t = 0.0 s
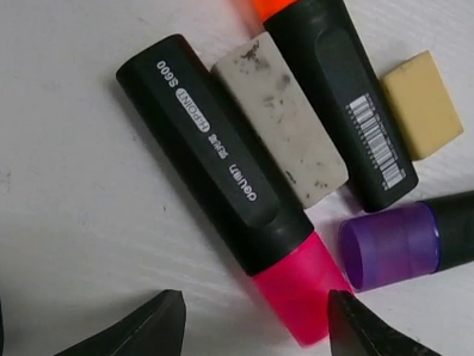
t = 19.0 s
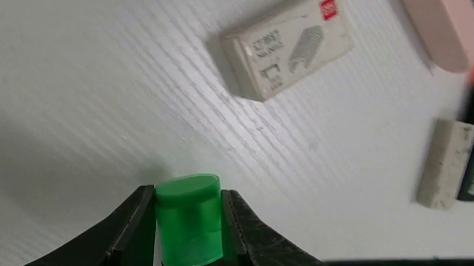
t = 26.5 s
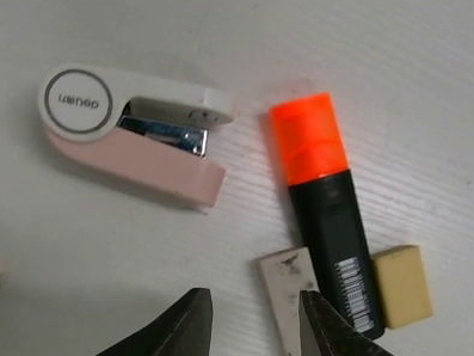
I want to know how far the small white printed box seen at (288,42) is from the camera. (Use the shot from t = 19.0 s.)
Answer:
The small white printed box seen at (288,42) sits about 16.2 centimeters away.
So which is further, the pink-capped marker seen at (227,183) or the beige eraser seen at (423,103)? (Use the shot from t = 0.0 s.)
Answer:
I'd go with the beige eraser.
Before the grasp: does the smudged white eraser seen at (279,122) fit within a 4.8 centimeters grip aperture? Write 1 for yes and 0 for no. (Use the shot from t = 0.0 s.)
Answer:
1
